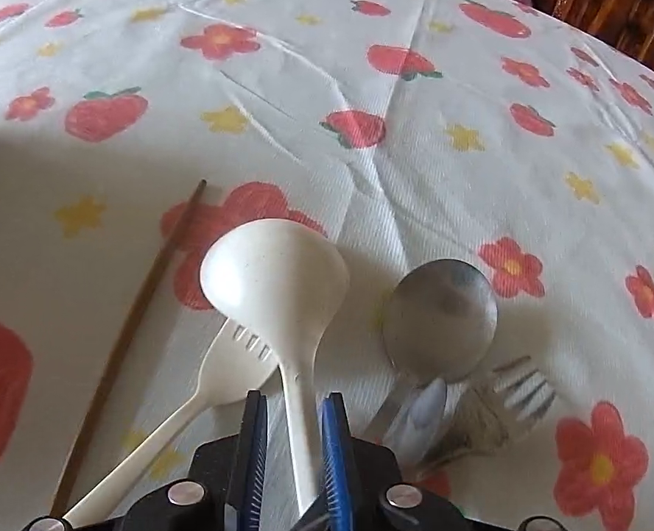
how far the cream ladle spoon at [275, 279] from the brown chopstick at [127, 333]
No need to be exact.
60 mm
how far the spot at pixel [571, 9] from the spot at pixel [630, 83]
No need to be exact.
394 mm
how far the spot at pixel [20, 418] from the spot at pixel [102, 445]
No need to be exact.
35 mm
